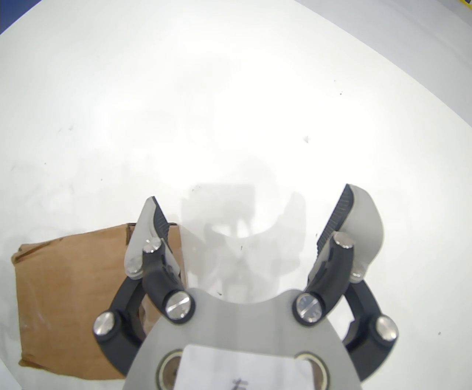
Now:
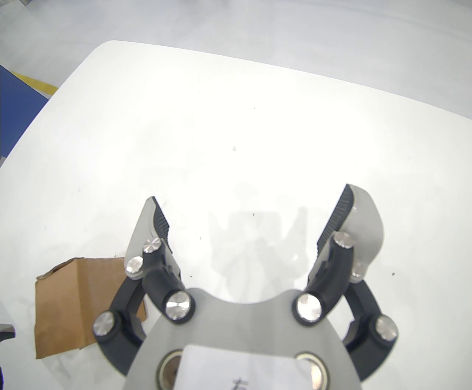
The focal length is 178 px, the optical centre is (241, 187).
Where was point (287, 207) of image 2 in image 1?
hidden
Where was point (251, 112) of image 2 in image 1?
[336, 97]
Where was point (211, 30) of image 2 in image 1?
out of view
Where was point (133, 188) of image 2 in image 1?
[155, 149]
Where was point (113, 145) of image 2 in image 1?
[134, 77]
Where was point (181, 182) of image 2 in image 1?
[227, 162]
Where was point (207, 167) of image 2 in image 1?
[267, 153]
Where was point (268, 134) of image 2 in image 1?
[353, 135]
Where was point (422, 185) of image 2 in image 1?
out of view
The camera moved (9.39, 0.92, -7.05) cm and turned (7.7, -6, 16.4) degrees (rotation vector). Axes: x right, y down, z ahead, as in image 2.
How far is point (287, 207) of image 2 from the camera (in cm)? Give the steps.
Same point in image 1: hidden, so can't triangulate
Depth by eye: about 23.7 cm
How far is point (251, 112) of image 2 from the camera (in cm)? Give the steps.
Same point in image 1: (336, 97)
Lens distortion: small
Corrected for the turn = (336, 97) rotated by (-7.7, 6, -16.4) degrees = (327, 96)
Shift in x = 327 - 251 = 76 px
Pixels from centre = 327 - 241 = 86 px
Depth = (focal length * move right - pixels from centre * move ahead) / shift = (178 * 9.39 - 86 * (-7.05)) / 76 = (1671.42 - (-606.3)) / 76 = 2277.72 / 76 = 30.0 cm
